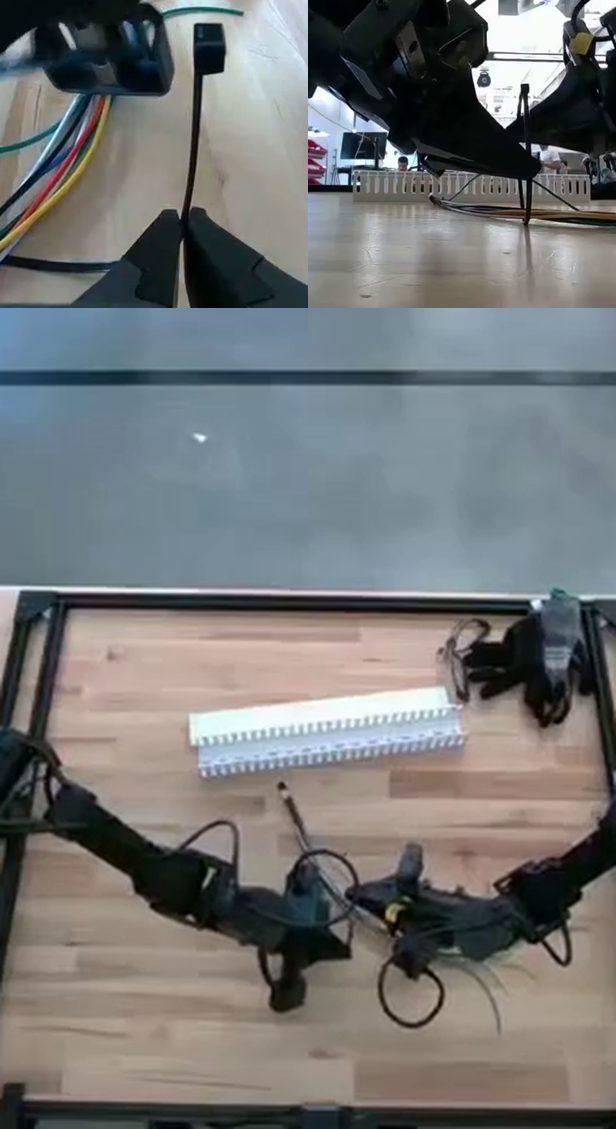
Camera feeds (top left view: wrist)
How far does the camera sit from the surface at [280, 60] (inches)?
10.0in
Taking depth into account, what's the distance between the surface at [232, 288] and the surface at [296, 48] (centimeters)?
24.3cm
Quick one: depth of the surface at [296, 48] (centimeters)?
26.7cm
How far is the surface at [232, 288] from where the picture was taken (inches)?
2.5in
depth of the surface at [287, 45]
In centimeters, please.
26.8cm
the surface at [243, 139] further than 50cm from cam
nope
